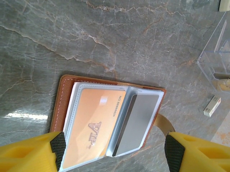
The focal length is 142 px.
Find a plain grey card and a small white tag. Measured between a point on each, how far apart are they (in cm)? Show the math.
Plain grey card: pixel (138, 123), depth: about 18.8 cm
Small white tag: pixel (212, 106), depth: about 37.2 cm
Difference across the image: about 23.1 cm
Depth difference = 37.2 - 18.8 = 18.4 cm
Straight-line distance = sqrt(difference across the image^2 + depth difference^2) = sqrt(23.1^2 + 18.4^2) = 29.5 cm
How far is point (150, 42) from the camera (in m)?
0.16
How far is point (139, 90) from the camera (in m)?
0.17
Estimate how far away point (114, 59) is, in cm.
13.8
